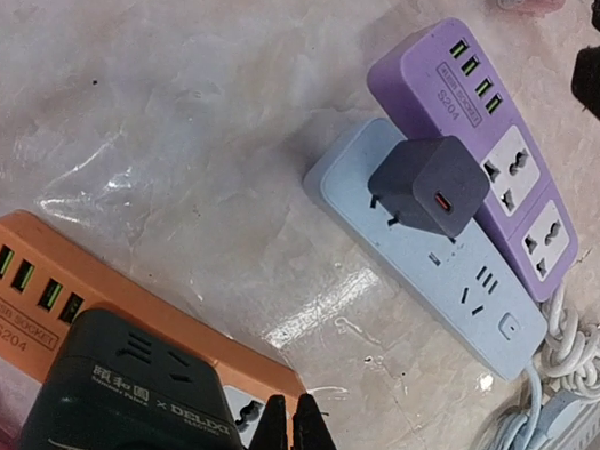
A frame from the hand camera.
What is the distance between the camera and point column 495, row 190 (inches)? A rough figure will do.
7 inches

Determine the distance from point column 525, row 430 to point column 150, row 65. In inches, please. A rough figure will do.
13 inches

Tell me the distance from the viewpoint to point column 150, row 65. In inches, please. A rough figure will do.
6 inches

